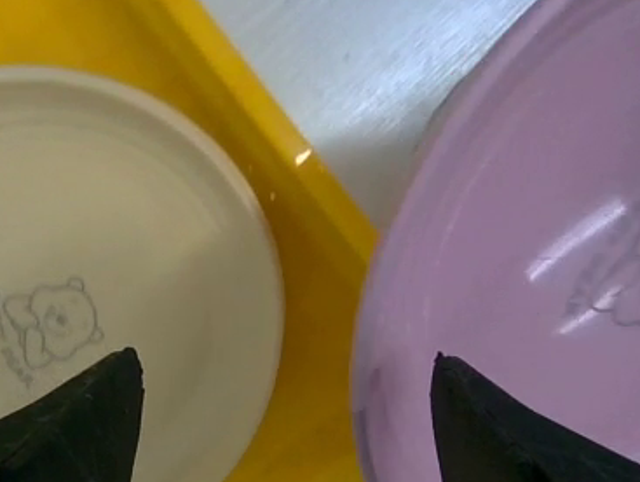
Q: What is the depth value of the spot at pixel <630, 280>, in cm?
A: 18.5 cm
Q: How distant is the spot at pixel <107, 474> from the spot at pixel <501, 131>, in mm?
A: 104 mm
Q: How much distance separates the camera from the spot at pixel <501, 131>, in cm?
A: 14.6 cm
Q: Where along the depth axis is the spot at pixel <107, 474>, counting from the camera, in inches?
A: 4.7 in
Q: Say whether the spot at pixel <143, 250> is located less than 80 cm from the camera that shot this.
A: yes
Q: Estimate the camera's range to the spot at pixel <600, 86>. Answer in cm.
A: 15.3 cm
